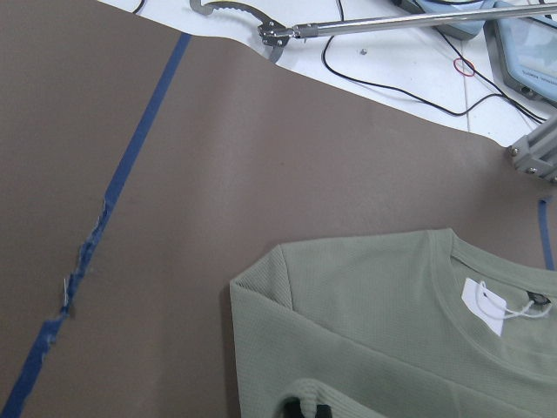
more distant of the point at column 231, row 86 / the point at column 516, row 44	point at column 516, row 44
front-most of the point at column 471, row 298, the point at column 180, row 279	point at column 180, row 279
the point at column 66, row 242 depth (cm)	27.7
